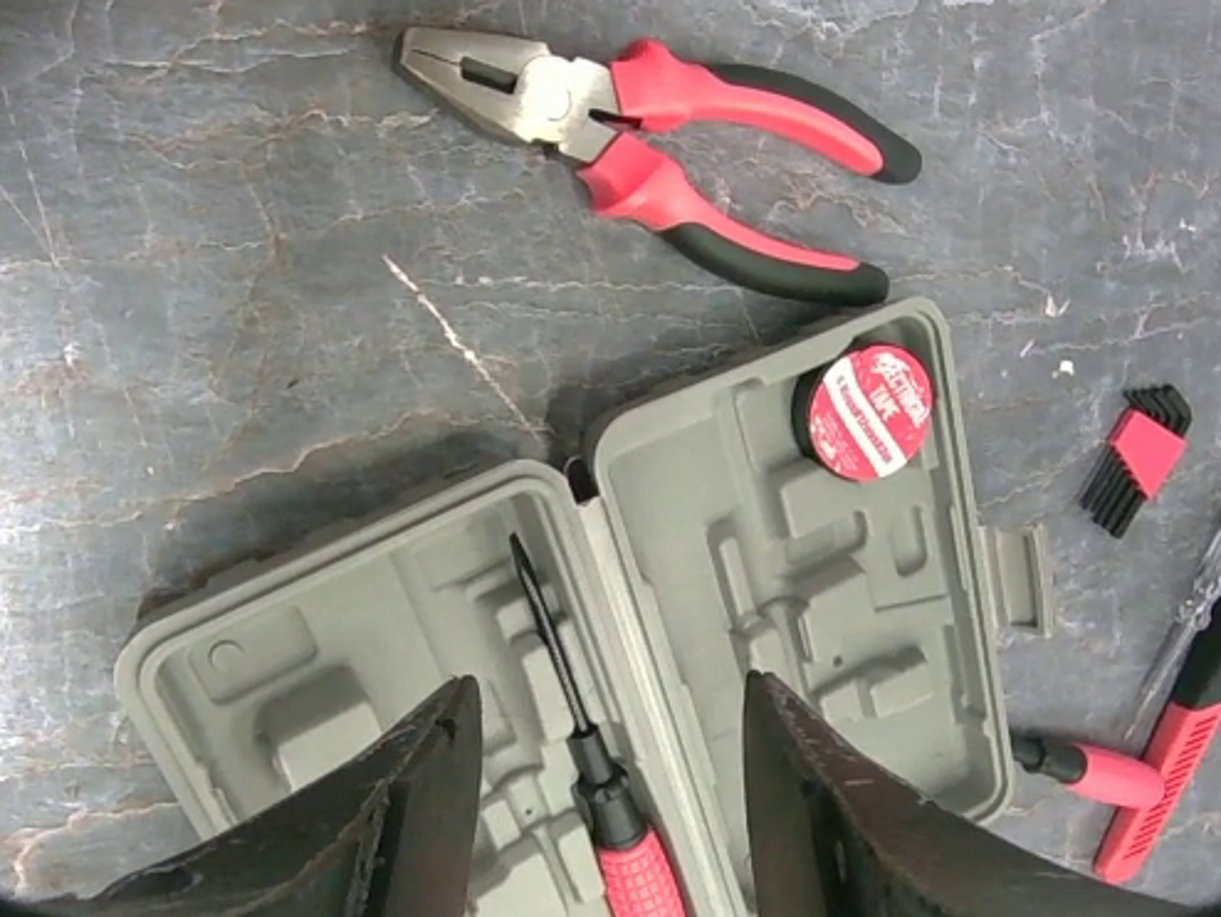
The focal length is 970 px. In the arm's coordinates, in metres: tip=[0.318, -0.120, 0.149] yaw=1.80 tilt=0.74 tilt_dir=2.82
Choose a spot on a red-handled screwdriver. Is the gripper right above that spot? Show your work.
Red-handled screwdriver: at (631, 853)
Where the gripper would land: (404, 540)
Error right in the image ~ 0.060 m
Error up in the image ~ -0.103 m
Image right, in the arm's axes = (cos(yaw), sin(yaw)) = (cos(1.80), sin(1.80)) = (-0.227, 0.974)
Image up, in the arm's axes = (-sin(yaw), cos(yaw)) = (-0.974, -0.227)
Move = error right * image right + error up * image up = 0.060 * (-0.227, 0.974) + (-0.103) * (-0.974, -0.227) = (0.087, 0.082) m
Goal = tip + move = (0.318, -0.120) + (0.087, 0.082) = (0.405, -0.038) m
Distance to move = sqrt(0.087**2 + 0.082**2) = 0.120 m
Lined up (within 0.02 m)? 0.120 >= 0.02, so no
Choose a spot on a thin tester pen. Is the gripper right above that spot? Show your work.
Thin tester pen: at (1214, 564)
Where the gripper would land: (404, 540)
Error right in the image ~ 0.358 m
Error up in the image ~ -0.047 m
Image right, in the arm's axes = (cos(yaw), sin(yaw)) = (cos(1.80), sin(1.80)) = (-0.227, 0.974)
Image up, in the arm's axes = (-sin(yaw), cos(yaw)) = (-0.974, -0.227)
Move = error right * image right + error up * image up = 0.358 * (-0.227, 0.974) + (-0.047) * (-0.974, -0.227) = (-0.035, 0.359) m
Goal = tip + move = (0.318, -0.120) + (-0.035, 0.359) = (0.283, 0.239) m
Distance to move = sqrt((-0.035)**2 + 0.359**2) = 0.361 m
Lined up (within 0.02 m)? 0.361 >= 0.02, so no
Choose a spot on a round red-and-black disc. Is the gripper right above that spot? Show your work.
Round red-and-black disc: at (873, 411)
Where the gripper would land: (404, 540)
Error right in the image ~ 0.142 m
Error up in the image ~ 0.031 m
Image right, in the arm's axes = (cos(yaw), sin(yaw)) = (cos(1.80), sin(1.80)) = (-0.227, 0.974)
Image up, in the arm's axes = (-sin(yaw), cos(yaw)) = (-0.974, -0.227)
Move = error right * image right + error up * image up = 0.142 * (-0.227, 0.974) + 0.031 * (-0.974, -0.227) = (-0.062, 0.131) m
Goal = tip + move = (0.318, -0.120) + (-0.062, 0.131) = (0.256, 0.011) m
Distance to move = sqrt((-0.062)**2 + 0.131**2) = 0.145 m
Lined up (within 0.02 m)? 0.145 >= 0.02, so no
